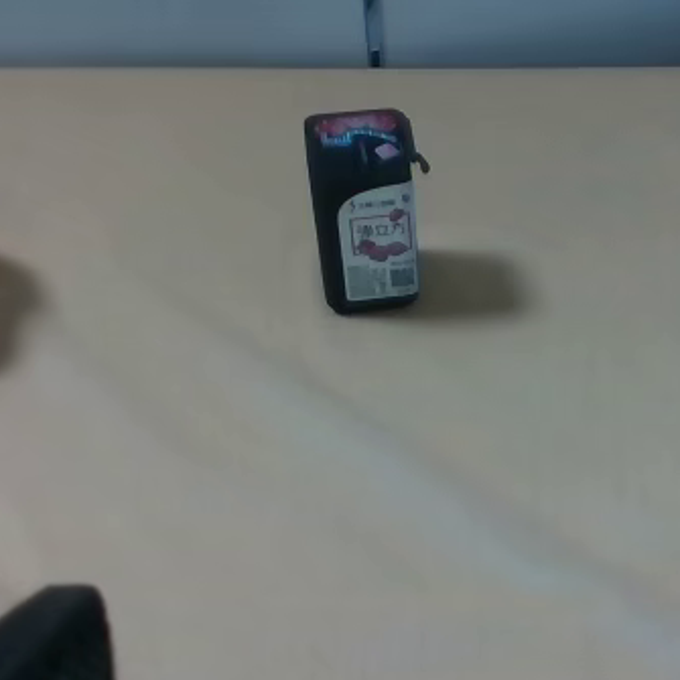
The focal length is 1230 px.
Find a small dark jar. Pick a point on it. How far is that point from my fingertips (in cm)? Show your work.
Where the fingertips would meet: pixel (543, 661), depth ~ 12.0 cm
Small dark jar: pixel (364, 210), depth ~ 50.5 cm
Ahead = object depth - fingertip depth = 50.5 - 12.0 = 38.5 cm
Right of the fingertips ~ -6.5 cm
Down from the fingertips ~ -8.8 cm
Straight-line distance = sqrt(ahead**2 + right**2 + down**2) = sqrt(38.5**2 + (-6.5)**2 + (-8.8)**2) = 40.0 cm
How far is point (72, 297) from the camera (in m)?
0.536
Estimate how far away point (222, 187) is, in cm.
59.9
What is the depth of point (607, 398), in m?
0.509
